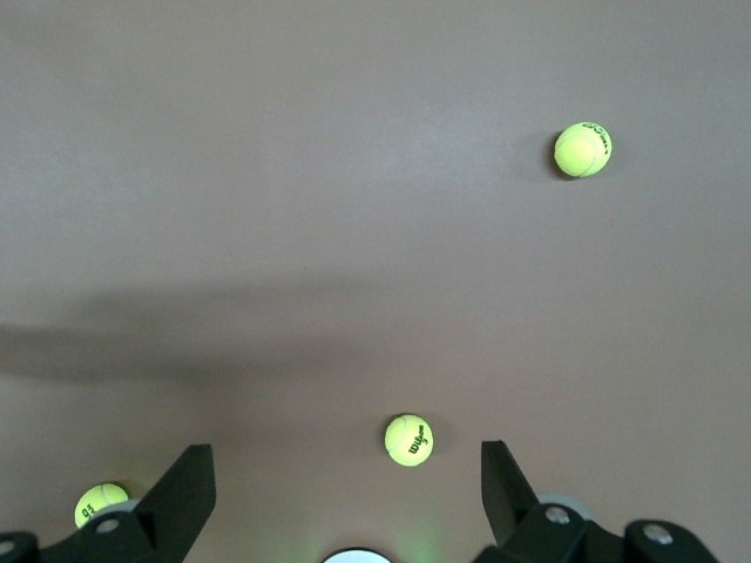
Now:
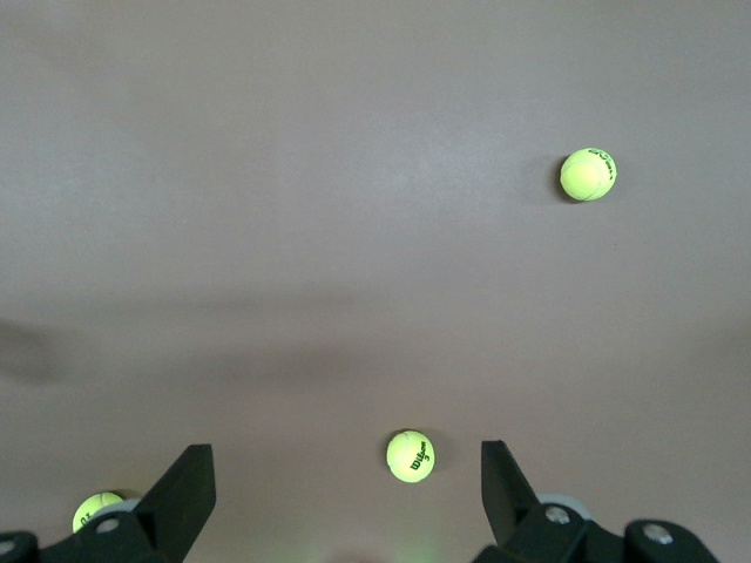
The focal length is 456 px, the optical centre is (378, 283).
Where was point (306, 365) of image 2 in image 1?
[302, 352]
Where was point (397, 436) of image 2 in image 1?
[395, 421]
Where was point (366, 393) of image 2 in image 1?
[363, 378]
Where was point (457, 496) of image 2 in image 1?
[457, 479]
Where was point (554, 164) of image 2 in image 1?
[548, 140]
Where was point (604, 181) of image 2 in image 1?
[600, 156]
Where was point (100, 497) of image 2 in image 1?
[101, 489]
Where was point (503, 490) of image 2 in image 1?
on the gripper
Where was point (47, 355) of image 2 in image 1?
[41, 350]
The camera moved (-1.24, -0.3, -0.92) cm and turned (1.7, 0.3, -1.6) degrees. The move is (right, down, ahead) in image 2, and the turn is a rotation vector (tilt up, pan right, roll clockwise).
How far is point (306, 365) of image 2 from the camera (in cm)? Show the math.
Same point in image 1: (302, 352)
Lens distortion: small
Without the rotation = (302, 352) rotated by (-1.7, -0.3, 1.6) degrees = (297, 364)
Shift in x = 297 - 306 = -9 px, too small to triangulate
Depth ≈ 66.4 cm
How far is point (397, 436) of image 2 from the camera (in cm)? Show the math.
Same point in image 1: (395, 421)
Lens distortion: small
Without the rotation = (395, 421) rotated by (-1.7, -0.3, 1.6) degrees = (389, 436)
Shift in x = 389 - 397 = -8 px, too small to triangulate
Depth ≈ 65.2 cm
